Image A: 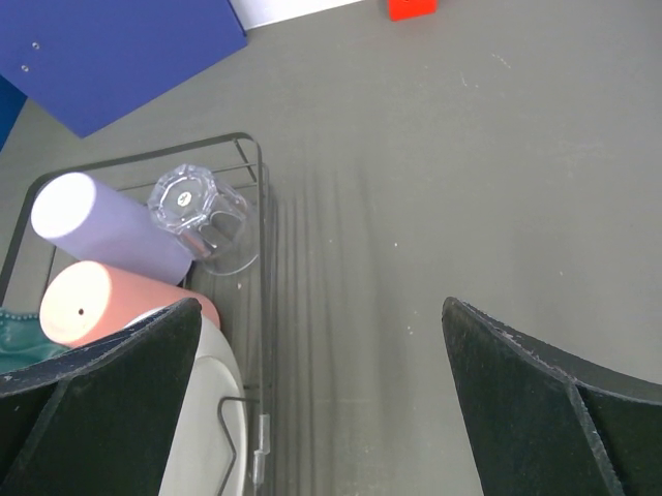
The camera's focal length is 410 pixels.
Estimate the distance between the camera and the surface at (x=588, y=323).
13in.

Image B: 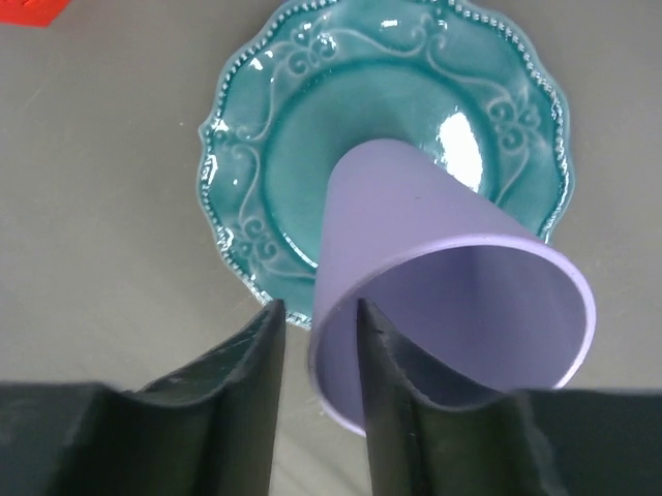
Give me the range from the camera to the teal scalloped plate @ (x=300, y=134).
9in.

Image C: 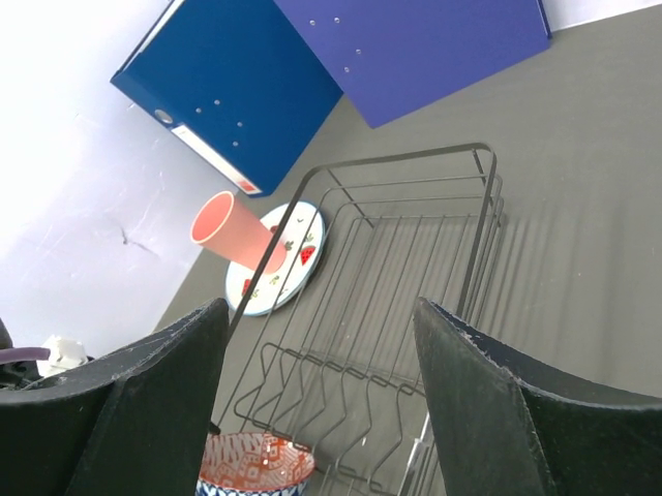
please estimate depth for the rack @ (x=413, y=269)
19in.

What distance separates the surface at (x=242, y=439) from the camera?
17in.

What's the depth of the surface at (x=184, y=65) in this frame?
25in.

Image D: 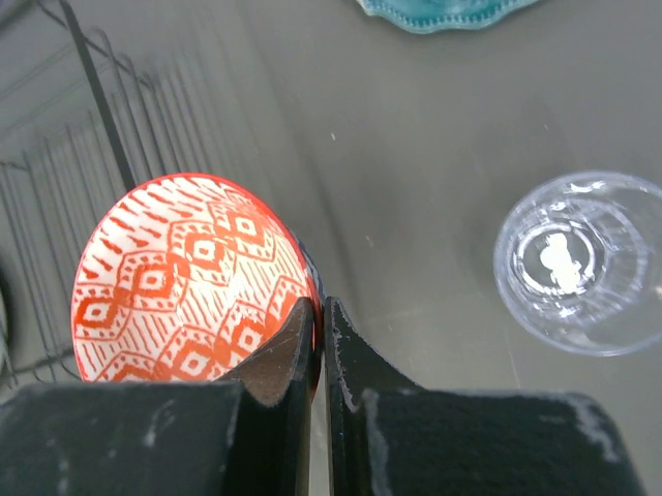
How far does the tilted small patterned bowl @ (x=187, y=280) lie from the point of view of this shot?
7in.

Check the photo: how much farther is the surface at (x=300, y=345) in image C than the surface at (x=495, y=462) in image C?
18in.

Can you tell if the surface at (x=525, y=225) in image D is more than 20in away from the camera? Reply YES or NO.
NO.

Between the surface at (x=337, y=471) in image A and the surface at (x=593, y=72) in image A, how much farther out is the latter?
3in.

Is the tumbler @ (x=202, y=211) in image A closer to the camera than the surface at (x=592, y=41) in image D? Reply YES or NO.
NO.

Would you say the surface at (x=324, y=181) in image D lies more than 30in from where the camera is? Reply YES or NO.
NO.

